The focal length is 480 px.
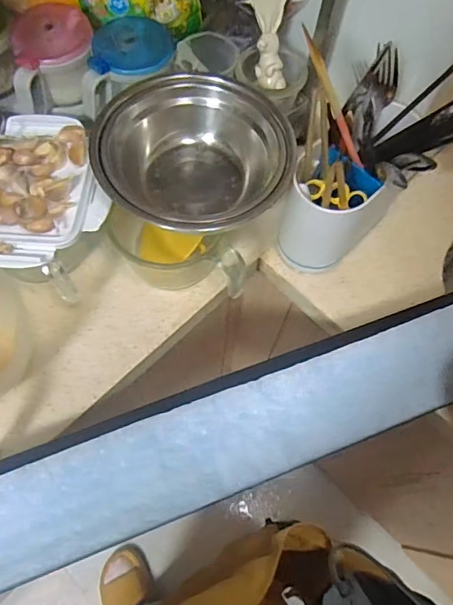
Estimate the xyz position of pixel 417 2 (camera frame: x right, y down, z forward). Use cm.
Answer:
(17.7, -27.7, 44.0)

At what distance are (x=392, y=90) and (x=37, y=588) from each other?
4.167 feet

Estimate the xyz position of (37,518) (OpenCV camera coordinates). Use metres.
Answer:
(-0.176, 0.200, 0.453)

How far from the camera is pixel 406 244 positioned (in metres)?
0.59

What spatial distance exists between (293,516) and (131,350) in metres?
0.91

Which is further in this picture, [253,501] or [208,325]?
[253,501]

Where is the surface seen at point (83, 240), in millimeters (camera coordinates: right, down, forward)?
(-165, -72, 557)

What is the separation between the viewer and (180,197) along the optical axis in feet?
1.68

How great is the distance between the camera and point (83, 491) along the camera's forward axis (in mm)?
459

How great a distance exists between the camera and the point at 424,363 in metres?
0.53

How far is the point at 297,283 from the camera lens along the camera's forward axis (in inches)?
22.26

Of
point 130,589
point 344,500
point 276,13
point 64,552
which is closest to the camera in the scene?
point 64,552

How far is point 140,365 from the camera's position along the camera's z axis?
1.738 ft

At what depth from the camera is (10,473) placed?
0.46 meters

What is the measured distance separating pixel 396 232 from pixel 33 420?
46.6cm

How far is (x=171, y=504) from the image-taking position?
456 mm

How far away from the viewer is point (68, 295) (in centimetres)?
48.6

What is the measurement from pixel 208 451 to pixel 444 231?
393mm

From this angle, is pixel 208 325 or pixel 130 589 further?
pixel 130 589

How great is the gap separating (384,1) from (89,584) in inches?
51.66

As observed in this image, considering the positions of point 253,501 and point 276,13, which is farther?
point 253,501

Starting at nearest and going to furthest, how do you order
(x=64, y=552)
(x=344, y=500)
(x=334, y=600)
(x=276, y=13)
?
(x=334, y=600) → (x=64, y=552) → (x=276, y=13) → (x=344, y=500)

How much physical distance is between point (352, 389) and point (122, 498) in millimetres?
256
